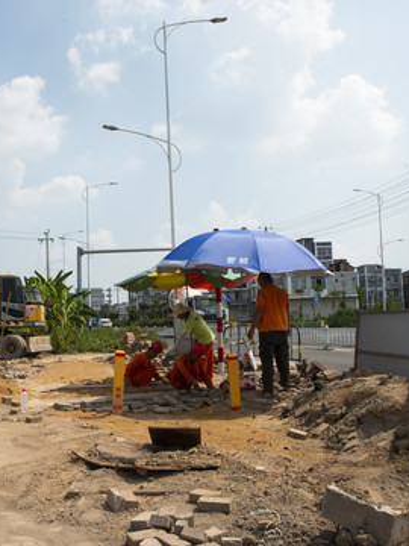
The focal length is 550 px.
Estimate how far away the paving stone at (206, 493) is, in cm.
420.7
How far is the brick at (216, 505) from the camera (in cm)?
396.9
